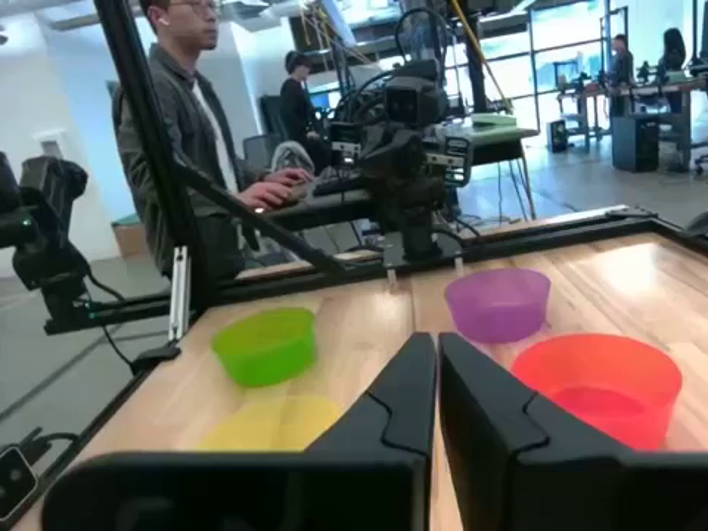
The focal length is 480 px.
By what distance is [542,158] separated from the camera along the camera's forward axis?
16.972 ft

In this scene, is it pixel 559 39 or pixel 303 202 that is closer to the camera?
pixel 303 202

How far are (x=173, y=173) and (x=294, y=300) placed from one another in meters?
0.260

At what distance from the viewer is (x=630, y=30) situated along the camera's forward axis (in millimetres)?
4438

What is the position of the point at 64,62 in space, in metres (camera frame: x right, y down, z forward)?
(-2.792, -1.964, 4.860)

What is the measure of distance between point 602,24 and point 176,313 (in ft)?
17.051

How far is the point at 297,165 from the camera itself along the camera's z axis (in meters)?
2.334

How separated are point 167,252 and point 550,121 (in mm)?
4968

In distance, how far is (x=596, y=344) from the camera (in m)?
0.383

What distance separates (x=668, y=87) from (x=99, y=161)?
5579mm

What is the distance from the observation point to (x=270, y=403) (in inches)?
18.62

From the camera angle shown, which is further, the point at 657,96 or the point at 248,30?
the point at 248,30

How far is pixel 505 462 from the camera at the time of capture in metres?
0.059

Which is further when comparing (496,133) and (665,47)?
(665,47)

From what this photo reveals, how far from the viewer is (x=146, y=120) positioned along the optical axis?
28.05 inches

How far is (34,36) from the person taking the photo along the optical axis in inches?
185.94

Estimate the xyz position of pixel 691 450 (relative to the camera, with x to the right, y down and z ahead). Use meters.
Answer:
(0.233, 0.128, 0.307)
